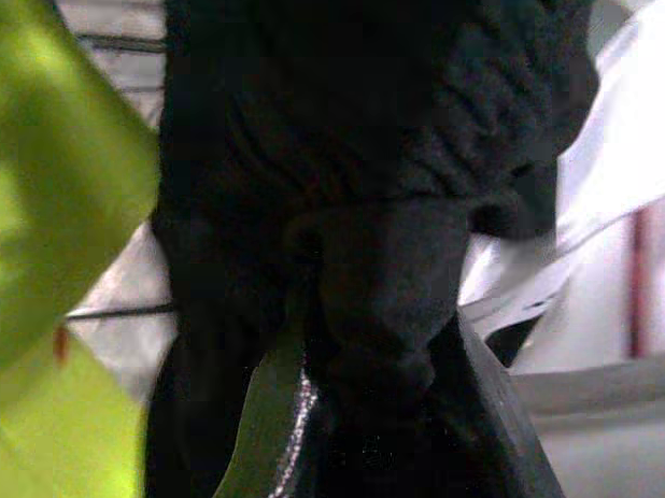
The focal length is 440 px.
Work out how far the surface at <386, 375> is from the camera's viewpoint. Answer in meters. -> 0.061 m.
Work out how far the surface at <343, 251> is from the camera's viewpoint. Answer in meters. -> 0.063 m.
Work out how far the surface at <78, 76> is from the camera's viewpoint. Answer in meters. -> 0.209 m.
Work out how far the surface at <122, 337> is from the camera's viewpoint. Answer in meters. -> 0.761 m.
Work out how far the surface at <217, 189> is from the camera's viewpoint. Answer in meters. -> 0.095 m.
